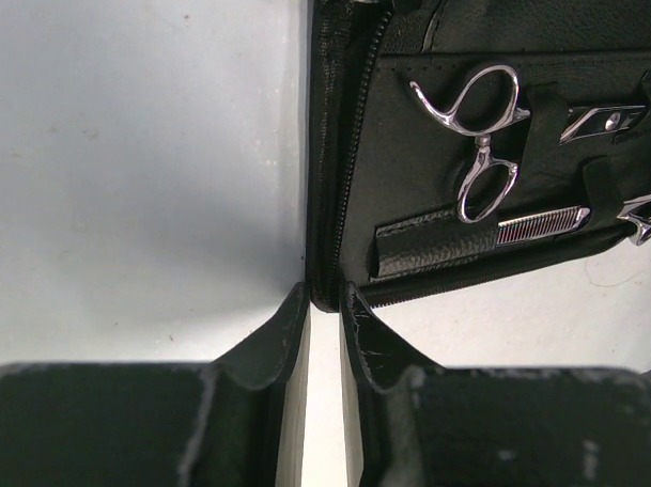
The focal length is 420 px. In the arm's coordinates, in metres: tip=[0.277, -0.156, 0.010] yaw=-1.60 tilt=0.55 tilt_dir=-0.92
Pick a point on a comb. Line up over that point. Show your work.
Comb: pixel (539, 225)
Spot straight below the gripper: (323, 283)
Offset right in the picture ≈ 0.094 m
Offset up in the picture ≈ 0.006 m
Picture right, in the arm's axes = (cos(yaw), sin(yaw)) = (cos(-1.60), sin(-1.60)) = (-0.029, -1.000)
Picture up, in the arm's axes = (-sin(yaw), cos(yaw)) = (1.000, -0.029)
Move = offset right × picture right + offset up × picture up = 0.094 × (-0.029, -1.000) + 0.006 × (1.000, -0.029) = (0.003, -0.094) m
Goal = tip + move = (0.277, -0.156) + (0.003, -0.094) = (0.280, -0.250) m
Distance to move = √(0.003² + (-0.094)²) = 0.094 m
Already lined up (within 0.02 m)? 0.094 ≥ 0.02, so no
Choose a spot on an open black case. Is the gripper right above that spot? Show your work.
Open black case: pixel (411, 178)
Spot straight below the gripper: (323, 283)
Offset right in the picture ≈ 0.028 m
Offset up in the picture ≈ 0.038 m
Picture right, in the arm's axes = (cos(yaw), sin(yaw)) = (cos(-1.60), sin(-1.60)) = (-0.029, -1.000)
Picture up, in the arm's axes = (-sin(yaw), cos(yaw)) = (1.000, -0.029)
Move = offset right × picture right + offset up × picture up = 0.028 × (-0.029, -1.000) + 0.038 × (1.000, -0.029) = (0.037, -0.029) m
Goal = tip + move = (0.277, -0.156) + (0.037, -0.029) = (0.314, -0.185) m
Distance to move = √(0.037² + (-0.029)²) = 0.047 m
Lined up (within 0.02 m)? 0.047 ≥ 0.02, so no
